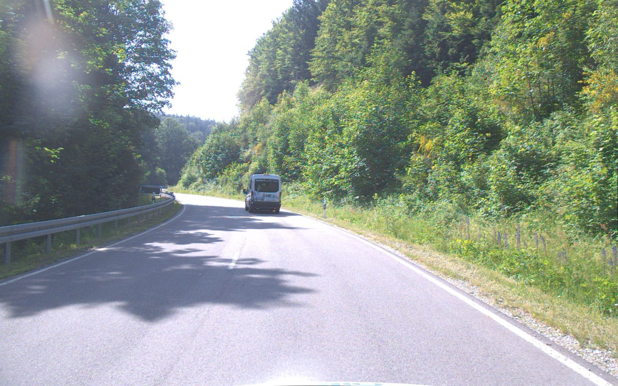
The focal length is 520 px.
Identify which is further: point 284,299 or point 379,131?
point 379,131

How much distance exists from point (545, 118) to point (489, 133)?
8.52ft

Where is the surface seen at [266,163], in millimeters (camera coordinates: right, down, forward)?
(-7103, -3711, 76934)

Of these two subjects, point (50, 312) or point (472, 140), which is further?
point (472, 140)

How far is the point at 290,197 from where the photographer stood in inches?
2084

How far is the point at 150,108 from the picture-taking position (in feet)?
153

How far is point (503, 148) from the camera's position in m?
18.6

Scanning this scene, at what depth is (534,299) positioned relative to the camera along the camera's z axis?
294 inches

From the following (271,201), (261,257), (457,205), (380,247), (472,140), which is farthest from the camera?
(271,201)

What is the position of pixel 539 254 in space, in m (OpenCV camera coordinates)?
(4.59, 1.25, 10.57)

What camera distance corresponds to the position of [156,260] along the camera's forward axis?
11447 mm

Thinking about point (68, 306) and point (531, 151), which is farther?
point (531, 151)

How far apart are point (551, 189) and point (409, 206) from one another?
991cm

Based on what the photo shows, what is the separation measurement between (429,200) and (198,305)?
1735 cm

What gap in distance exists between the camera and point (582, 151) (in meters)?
15.3

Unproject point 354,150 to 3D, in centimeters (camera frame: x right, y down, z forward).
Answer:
(266, -248, 3452)

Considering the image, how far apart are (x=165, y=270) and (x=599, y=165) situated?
34.9ft

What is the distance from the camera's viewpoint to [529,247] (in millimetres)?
11832

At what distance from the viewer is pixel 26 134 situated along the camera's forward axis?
13.5 metres

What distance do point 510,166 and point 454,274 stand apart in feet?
36.3

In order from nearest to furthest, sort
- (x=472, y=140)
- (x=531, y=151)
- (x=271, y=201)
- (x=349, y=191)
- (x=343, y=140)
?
(x=531, y=151) < (x=472, y=140) < (x=271, y=201) < (x=343, y=140) < (x=349, y=191)

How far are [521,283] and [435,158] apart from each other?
764 inches

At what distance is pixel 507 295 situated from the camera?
767 centimetres
